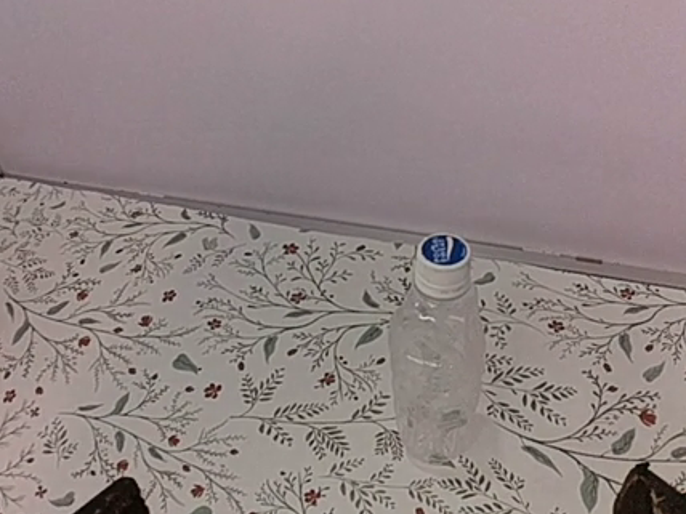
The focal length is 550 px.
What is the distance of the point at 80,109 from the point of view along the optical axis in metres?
0.681

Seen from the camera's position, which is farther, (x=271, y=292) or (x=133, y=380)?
(x=271, y=292)

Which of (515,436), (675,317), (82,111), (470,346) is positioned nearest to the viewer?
(470,346)

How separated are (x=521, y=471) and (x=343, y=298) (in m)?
0.247

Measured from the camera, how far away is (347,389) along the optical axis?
476mm

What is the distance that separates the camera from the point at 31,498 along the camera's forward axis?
414mm

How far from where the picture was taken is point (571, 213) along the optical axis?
540 millimetres

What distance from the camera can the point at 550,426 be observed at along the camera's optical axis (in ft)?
1.386

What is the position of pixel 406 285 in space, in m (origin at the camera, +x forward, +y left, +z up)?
(0.558, -0.065, -0.030)

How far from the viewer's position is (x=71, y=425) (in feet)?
1.548

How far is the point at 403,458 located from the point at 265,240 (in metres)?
0.310

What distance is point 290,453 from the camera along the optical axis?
0.436 metres

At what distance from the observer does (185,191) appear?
71.8 cm

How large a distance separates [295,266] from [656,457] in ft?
1.338

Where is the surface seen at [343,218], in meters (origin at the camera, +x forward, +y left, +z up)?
(0.649, -0.001, 0.046)

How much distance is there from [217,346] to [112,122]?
356 mm

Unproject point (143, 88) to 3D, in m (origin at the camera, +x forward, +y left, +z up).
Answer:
(0.617, 0.246, 0.202)

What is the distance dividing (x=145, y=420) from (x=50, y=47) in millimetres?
497

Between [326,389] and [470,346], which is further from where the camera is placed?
[326,389]

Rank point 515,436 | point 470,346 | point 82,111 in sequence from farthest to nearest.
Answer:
point 82,111, point 515,436, point 470,346

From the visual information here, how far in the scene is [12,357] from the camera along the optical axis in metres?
0.538

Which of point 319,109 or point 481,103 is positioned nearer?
point 481,103

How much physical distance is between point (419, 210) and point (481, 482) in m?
0.313
